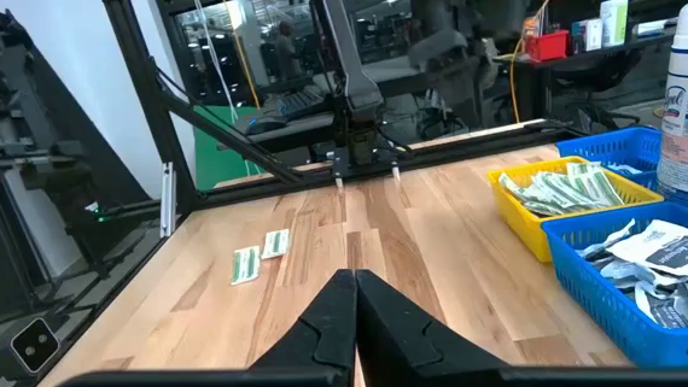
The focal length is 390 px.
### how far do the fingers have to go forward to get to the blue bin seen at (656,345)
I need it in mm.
93 millimeters

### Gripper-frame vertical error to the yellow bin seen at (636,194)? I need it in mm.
54 millimeters down

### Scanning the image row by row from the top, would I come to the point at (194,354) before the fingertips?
No

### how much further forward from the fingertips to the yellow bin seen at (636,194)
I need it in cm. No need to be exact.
26 centimeters

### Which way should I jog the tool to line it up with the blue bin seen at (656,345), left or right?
Right

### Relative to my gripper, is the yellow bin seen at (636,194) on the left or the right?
Right

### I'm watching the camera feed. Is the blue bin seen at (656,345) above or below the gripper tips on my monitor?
Below

